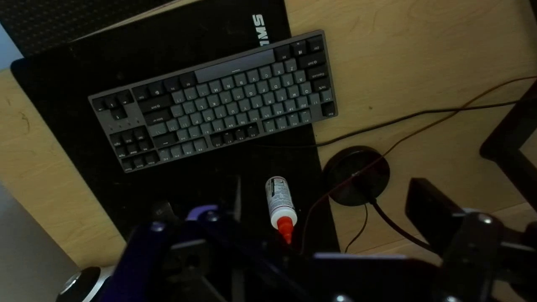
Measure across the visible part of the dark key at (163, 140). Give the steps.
Real size ≈ 3.7 cm
Opposite edges: (154, 143), (176, 137)
Apparent size = √((176 − 154)² + (143 − 137)²) = 23 px
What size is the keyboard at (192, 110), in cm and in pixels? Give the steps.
Real size ≈ 35.9 cm
Opposite edges: (106, 135), (330, 72)
Apparent size = √((330 − 106)² + (135 − 72)²) = 233 px
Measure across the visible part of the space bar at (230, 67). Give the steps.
Real size ≈ 11.6 cm
Opposite edges: (196, 77), (273, 55)
Apparent size = √((273 − 196)² + (77 − 55)²) = 80 px
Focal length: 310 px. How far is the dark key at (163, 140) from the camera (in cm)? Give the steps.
Distance from the camera = focal length × real size / apparent size = 310 × 3.7 / 23 = 49.9 cm
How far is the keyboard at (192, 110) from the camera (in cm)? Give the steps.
Distance from the camera = focal length × real size / apparent size = 310 × 35.9 / 233 = 47.8 cm
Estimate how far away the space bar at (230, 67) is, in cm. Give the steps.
Distance from the camera = focal length × real size / apparent size = 310 × 11.6 / 80 = 45.0 cm
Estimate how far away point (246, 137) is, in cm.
48.8
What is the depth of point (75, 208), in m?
0.572
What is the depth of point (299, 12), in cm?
44.7
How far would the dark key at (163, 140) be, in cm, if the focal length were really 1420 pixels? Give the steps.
Distance from the camera = focal length × real size / apparent size = 1420 × 3.7 / 23 = 228.4 cm
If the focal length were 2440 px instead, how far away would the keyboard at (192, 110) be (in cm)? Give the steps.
Distance from the camera = focal length × real size / apparent size = 2440 × 35.9 / 233 = 375.9 cm
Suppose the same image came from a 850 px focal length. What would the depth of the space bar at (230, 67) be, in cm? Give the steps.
Distance from the camera = focal length × real size / apparent size = 850 × 11.6 / 80 = 123.2 cm
